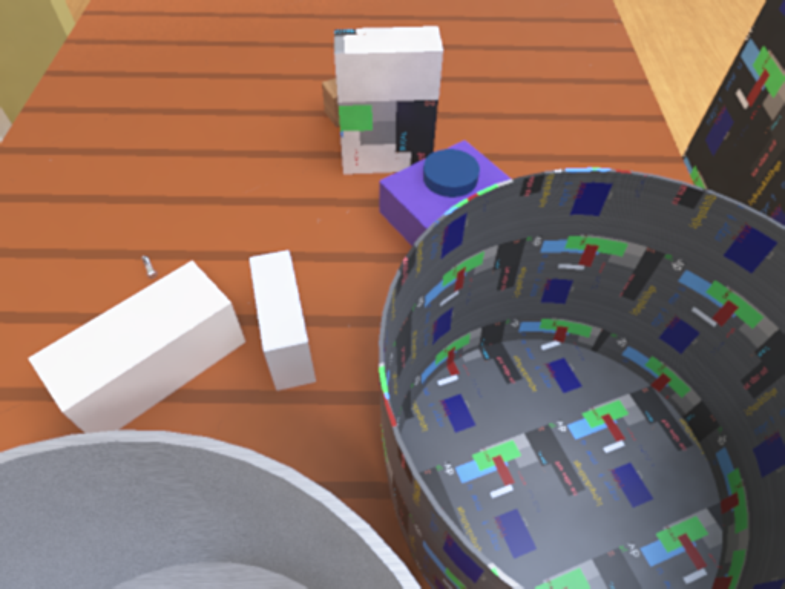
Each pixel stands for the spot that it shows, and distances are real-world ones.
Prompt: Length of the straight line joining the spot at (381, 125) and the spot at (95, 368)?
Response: 249 millimeters.

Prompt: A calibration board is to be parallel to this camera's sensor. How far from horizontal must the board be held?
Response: 36 degrees.

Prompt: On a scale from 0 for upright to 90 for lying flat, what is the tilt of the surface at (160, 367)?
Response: 0 degrees.

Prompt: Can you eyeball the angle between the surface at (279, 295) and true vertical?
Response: 90 degrees.

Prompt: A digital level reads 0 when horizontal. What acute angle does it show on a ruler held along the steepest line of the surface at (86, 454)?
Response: 89 degrees.

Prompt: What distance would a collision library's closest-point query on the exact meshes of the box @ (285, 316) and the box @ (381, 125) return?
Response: 122 millimeters.

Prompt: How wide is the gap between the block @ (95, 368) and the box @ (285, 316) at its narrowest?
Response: 14 millimeters.

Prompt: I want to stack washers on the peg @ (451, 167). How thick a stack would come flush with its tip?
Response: 10 millimeters.

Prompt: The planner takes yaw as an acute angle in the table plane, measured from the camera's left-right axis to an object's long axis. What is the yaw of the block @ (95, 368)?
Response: 43 degrees.

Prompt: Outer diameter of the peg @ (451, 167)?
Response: 39 millimeters.

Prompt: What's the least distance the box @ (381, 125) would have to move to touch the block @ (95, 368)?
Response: 150 millimeters.

